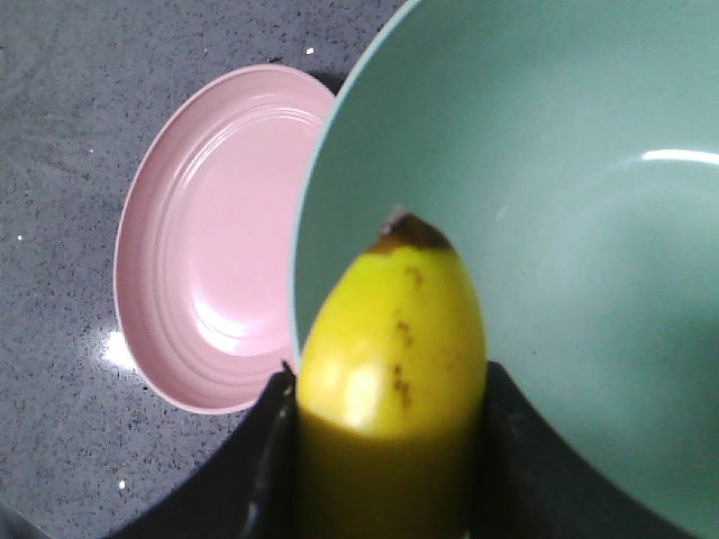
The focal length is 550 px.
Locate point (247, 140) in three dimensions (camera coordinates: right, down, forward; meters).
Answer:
(-0.073, -0.073, 0.345)

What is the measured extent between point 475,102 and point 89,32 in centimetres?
45.3

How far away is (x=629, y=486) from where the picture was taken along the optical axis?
0.187 m

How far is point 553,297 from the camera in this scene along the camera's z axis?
22.0 cm

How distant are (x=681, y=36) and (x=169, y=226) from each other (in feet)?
1.022

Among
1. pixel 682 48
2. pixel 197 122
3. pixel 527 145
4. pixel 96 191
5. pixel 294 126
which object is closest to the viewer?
pixel 682 48

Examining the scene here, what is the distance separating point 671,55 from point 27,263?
502mm

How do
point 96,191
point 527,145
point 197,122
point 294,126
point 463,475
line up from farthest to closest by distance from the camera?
point 96,191, point 197,122, point 294,126, point 527,145, point 463,475

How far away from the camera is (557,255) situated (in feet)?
0.726

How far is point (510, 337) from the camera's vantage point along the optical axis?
0.737 ft

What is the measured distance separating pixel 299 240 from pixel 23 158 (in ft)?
1.530

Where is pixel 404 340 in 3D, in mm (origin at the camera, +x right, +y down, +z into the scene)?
(7, 13, 88)

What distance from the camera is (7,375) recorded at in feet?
1.519

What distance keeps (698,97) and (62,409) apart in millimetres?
435

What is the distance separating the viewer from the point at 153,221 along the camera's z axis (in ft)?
1.241

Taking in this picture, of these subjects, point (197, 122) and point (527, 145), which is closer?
point (527, 145)

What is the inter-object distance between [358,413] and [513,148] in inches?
6.31

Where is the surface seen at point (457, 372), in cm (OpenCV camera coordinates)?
(1.5, 1.9, 9.0)

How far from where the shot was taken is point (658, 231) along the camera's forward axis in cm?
20.3

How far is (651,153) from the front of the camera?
0.207 metres

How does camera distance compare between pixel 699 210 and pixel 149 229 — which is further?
pixel 149 229

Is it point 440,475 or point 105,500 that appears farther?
point 105,500

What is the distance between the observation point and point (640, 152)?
0.684 ft
